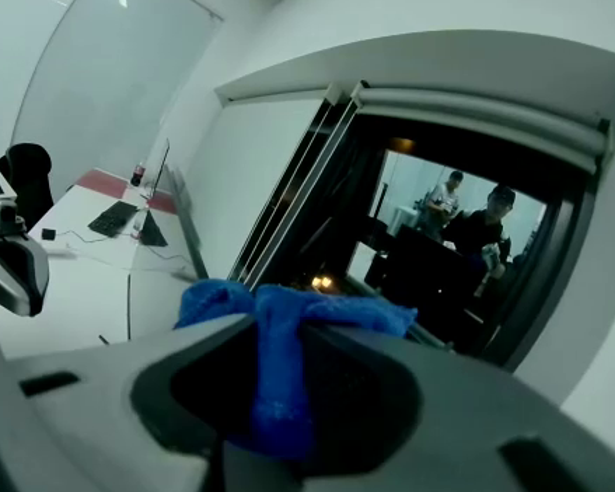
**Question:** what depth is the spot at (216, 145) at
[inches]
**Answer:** Maybe 52.3 inches.

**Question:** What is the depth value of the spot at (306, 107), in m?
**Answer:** Close to 0.755 metres.

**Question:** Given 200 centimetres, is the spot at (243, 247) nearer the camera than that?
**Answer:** Yes.

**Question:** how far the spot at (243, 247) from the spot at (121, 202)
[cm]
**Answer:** Just about 87.7 centimetres.

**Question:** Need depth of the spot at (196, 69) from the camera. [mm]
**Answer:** It's about 1209 millimetres away.

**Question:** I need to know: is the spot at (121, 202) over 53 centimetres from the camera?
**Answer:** Yes.

